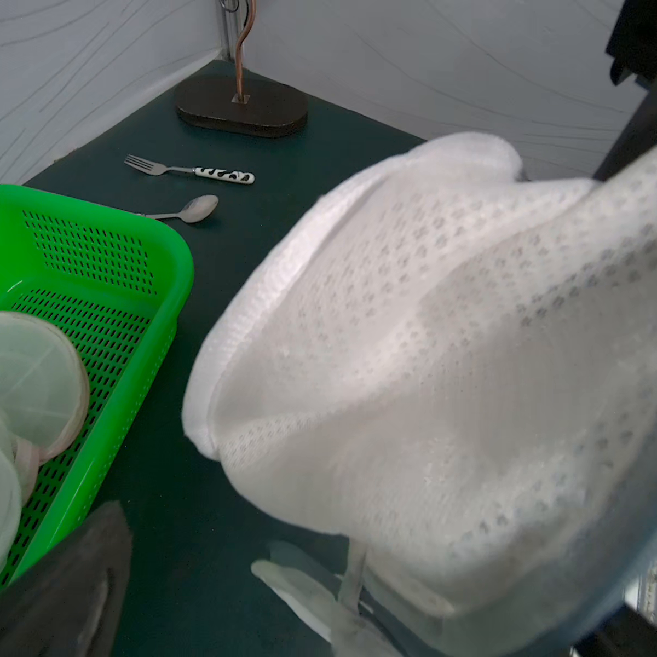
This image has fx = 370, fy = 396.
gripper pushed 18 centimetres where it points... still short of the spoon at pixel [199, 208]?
Yes.
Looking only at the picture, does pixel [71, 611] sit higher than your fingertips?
No.
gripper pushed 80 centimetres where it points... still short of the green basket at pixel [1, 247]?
No.
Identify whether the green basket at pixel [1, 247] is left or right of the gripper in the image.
Left.
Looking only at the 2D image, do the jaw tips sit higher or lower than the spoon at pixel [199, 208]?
Lower.
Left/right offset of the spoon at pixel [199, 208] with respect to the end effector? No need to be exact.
14 centimetres to the left.
